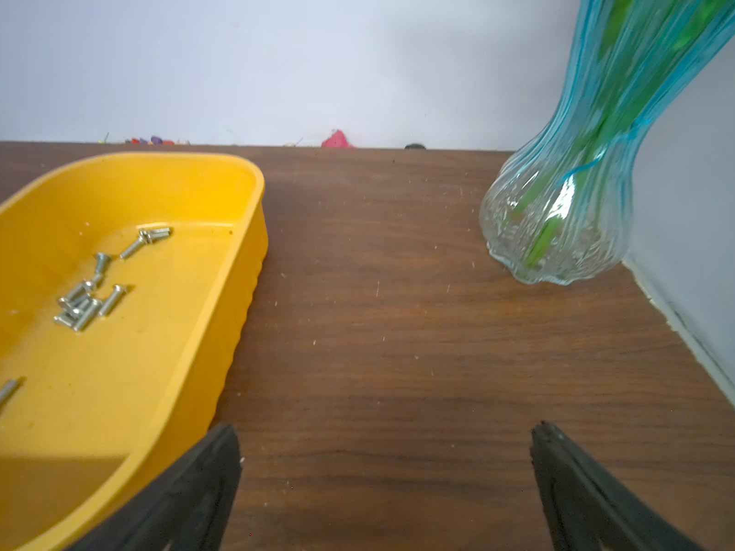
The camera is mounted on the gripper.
- Is the screws @ <81, 301> or the storage box @ <245, 286> nearer my end effector? Answer in a sentence.
- Of the screws @ <81, 301> and the storage box @ <245, 286>, the manipulator's fingertips sit nearer to the storage box.
